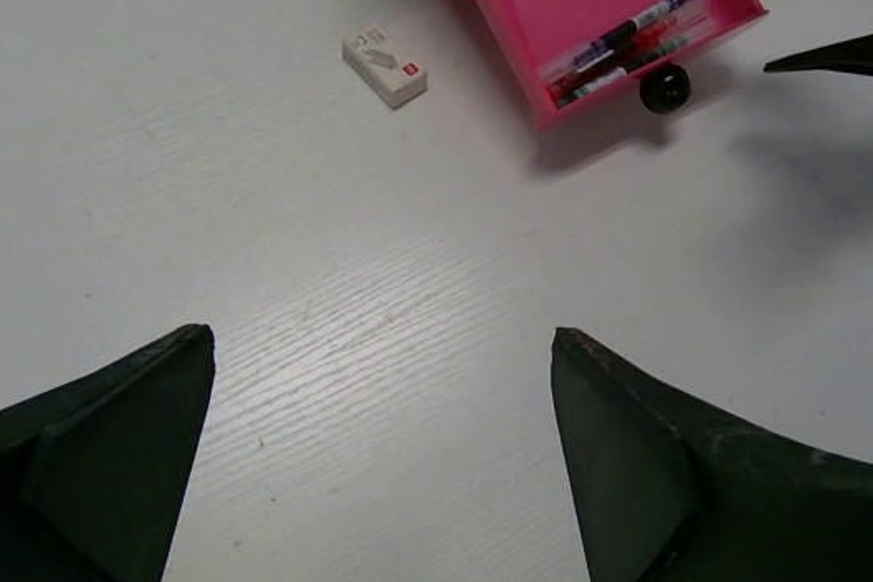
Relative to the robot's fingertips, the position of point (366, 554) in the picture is lower.
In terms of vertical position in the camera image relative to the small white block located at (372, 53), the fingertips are further down.
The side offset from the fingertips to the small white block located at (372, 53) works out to 1.6 centimeters left.
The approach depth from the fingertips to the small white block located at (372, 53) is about 29.4 centimeters.
